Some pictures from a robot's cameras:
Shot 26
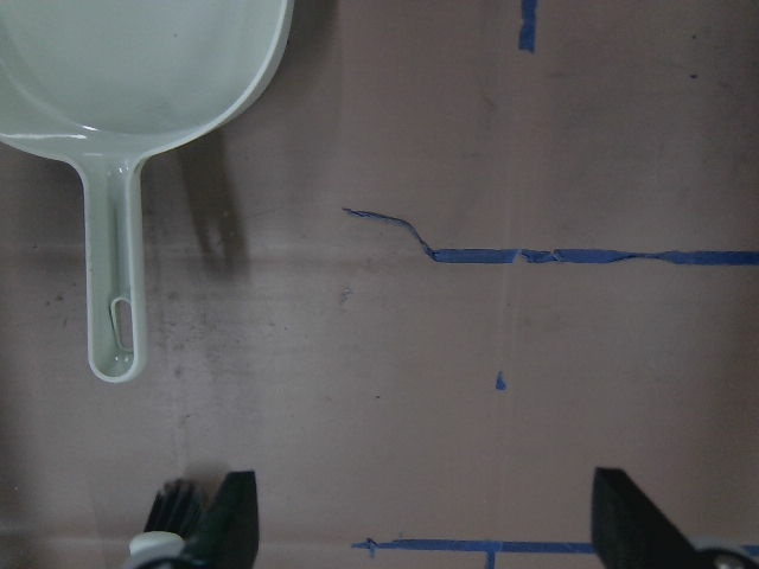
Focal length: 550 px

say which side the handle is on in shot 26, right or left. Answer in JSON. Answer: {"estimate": "left"}
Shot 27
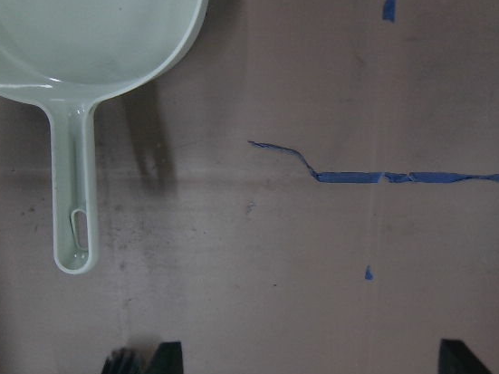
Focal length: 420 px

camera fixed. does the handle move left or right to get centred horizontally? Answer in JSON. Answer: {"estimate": "right"}
